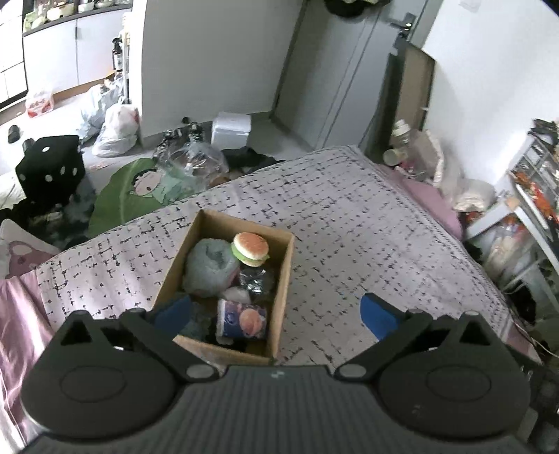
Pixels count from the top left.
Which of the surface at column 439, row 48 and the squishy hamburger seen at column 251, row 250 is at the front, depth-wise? The squishy hamburger seen at column 251, row 250
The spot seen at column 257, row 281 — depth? 14.4 inches
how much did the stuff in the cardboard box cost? the photo can't tell me what any of it cost.
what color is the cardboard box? brown
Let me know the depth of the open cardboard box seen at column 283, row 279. 13.7 inches
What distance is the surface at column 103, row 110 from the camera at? 41.3 inches
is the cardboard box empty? no, there are things in it
